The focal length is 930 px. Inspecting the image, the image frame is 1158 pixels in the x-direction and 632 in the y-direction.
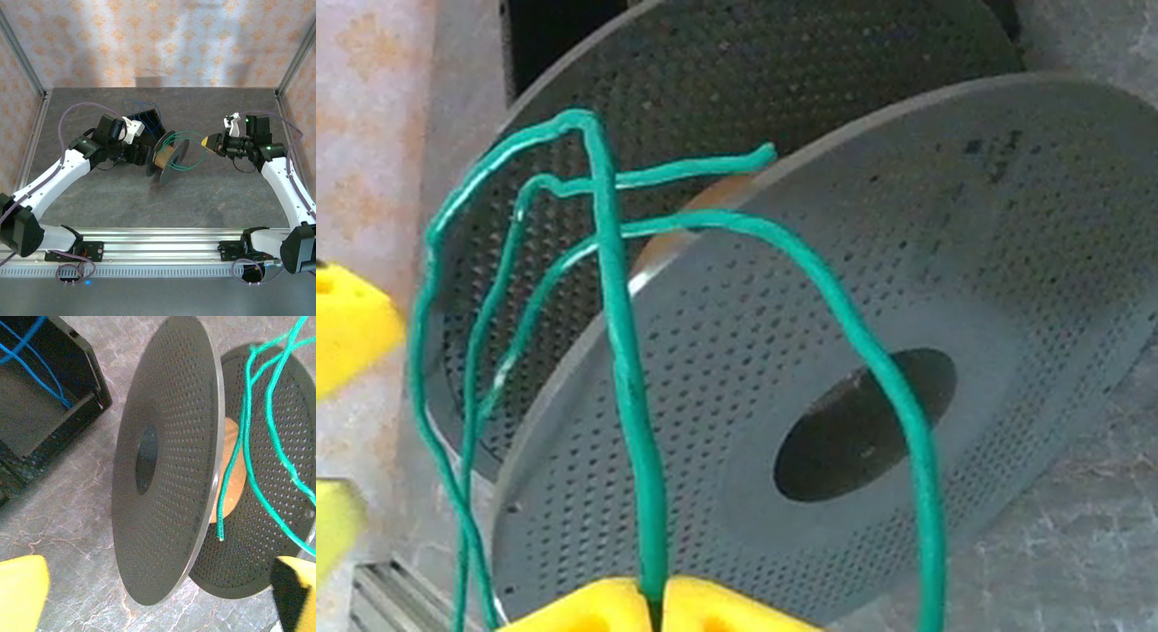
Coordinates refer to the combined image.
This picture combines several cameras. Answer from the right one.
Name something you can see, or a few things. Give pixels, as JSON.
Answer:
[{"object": "green cable", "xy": [607, 260]}]

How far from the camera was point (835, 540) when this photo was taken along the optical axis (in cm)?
24.7

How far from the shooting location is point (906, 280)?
18.9cm

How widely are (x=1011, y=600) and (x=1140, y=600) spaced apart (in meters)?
0.04

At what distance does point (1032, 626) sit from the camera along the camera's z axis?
1.037 feet

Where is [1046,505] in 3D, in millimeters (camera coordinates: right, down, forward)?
(101, 61, 314)

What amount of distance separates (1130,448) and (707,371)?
0.566 ft

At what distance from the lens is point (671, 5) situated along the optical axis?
200mm

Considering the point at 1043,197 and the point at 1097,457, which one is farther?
the point at 1097,457

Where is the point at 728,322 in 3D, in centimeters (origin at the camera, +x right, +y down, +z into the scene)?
(-0.2, 0.1, 17.2)

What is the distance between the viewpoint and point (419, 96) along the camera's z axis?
82.1cm

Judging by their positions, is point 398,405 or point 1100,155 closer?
point 1100,155

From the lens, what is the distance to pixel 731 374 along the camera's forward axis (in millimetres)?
182

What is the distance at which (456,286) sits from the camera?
0.23 m

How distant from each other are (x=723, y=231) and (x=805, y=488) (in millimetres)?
94

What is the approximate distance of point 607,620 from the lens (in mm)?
82

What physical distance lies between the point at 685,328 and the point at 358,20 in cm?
73.7

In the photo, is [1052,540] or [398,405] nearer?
[1052,540]
